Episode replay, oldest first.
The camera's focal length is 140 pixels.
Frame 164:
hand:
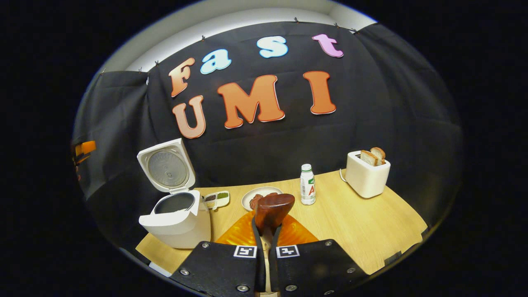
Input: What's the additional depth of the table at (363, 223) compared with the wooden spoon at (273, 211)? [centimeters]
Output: 18.4 cm
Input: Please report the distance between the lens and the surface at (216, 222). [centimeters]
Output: 46.4 cm
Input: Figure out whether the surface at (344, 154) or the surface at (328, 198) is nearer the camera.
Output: the surface at (328, 198)
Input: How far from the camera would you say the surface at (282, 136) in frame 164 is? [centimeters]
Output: 75.5 cm
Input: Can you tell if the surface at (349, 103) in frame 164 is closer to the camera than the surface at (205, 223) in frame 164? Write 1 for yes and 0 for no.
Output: 0
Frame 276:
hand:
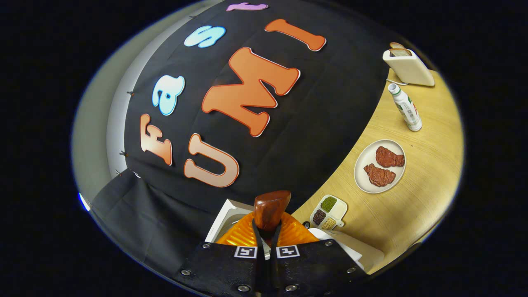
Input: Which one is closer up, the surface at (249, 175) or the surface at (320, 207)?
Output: the surface at (320, 207)
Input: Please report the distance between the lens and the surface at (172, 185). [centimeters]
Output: 69.1 cm
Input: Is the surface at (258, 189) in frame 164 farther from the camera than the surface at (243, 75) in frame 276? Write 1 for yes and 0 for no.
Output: 1
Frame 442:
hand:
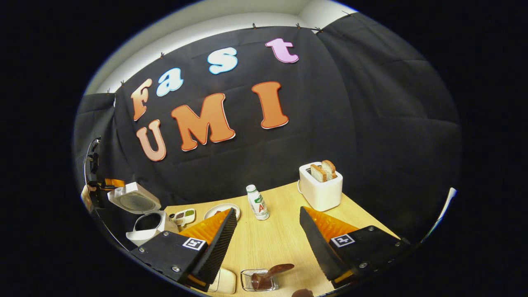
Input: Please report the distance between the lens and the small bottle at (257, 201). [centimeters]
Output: 46.0 cm
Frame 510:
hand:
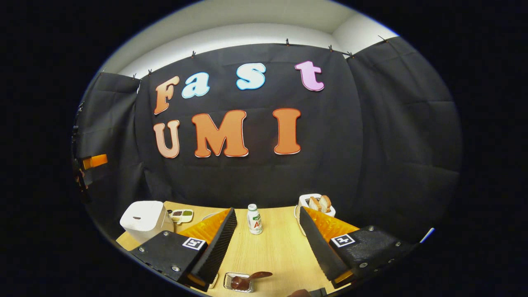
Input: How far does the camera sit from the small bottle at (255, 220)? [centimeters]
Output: 47.6 cm
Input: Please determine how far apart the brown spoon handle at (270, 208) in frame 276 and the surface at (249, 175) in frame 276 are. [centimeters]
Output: 58.8 cm
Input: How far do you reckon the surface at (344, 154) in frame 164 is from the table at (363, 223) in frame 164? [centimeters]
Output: 54.2 cm
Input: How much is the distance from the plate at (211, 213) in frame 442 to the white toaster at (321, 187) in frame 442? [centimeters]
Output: 57.3 cm
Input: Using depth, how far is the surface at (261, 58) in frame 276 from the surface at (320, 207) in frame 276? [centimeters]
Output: 76.9 cm
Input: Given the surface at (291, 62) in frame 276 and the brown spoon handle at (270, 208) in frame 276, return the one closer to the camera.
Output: the brown spoon handle at (270, 208) in frame 276
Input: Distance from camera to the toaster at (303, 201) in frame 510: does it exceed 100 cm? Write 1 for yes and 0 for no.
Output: 0
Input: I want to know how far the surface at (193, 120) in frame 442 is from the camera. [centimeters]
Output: 67.8 cm
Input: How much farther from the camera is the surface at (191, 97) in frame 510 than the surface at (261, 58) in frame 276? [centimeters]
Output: 30.5 cm
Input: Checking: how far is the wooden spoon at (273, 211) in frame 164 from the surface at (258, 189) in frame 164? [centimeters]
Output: 61.1 cm
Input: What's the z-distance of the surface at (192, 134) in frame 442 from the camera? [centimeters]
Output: 70.5 cm
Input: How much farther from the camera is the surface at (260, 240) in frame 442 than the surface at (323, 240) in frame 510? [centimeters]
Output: 30.6 cm
